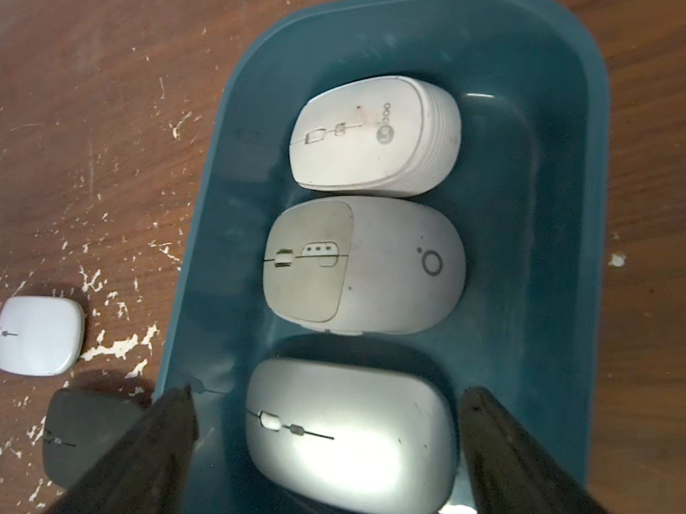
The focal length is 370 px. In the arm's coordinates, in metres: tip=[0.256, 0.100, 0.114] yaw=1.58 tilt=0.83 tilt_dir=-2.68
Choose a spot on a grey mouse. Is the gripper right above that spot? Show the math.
Grey mouse: at (349, 432)
Spot straight below the gripper: (405, 367)
Gap right in the picture ≈ -0.024 m
Gap up in the picture ≈ -0.025 m
Picture right, in the arm's axes = (cos(yaw), sin(yaw)) = (cos(1.58), sin(1.58)) = (-0.009, 1.000)
Picture up, in the arm's axes = (-sin(yaw), cos(yaw)) = (-1.000, -0.009)
Move = gap right * picture right + gap up * picture up = -0.024 * (-0.009, 1.000) + (-0.025) * (-1.000, -0.009) = (0.025, -0.024) m
Target = tip + move = (0.256, 0.100) + (0.025, -0.024) = (0.281, 0.076) m
Length of the move = sqrt(0.025^2 + (-0.024)^2) = 0.035 m
Lined up (within 0.02 m)? 0.035 >= 0.02, so no
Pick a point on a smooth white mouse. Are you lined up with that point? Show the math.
Smooth white mouse: at (364, 259)
Spot straight below the gripper: (405, 367)
Gap right in the picture ≈ -0.012 m
Gap up in the picture ≈ 0.045 m
Picture right, in the arm's axes = (cos(yaw), sin(yaw)) = (cos(1.58), sin(1.58)) = (-0.009, 1.000)
Picture up, in the arm's axes = (-sin(yaw), cos(yaw)) = (-1.000, -0.009)
Move = gap right * picture right + gap up * picture up = -0.012 * (-0.009, 1.000) + 0.045 * (-1.000, -0.009) = (-0.045, -0.012) m
Target = tip + move = (0.256, 0.100) + (-0.045, -0.012) = (0.211, 0.088) m
Length of the move = sqrt((-0.045)^2 + (-0.012)^2) = 0.047 m
Lined up (within 0.02 m)? 0.047 >= 0.02, so no
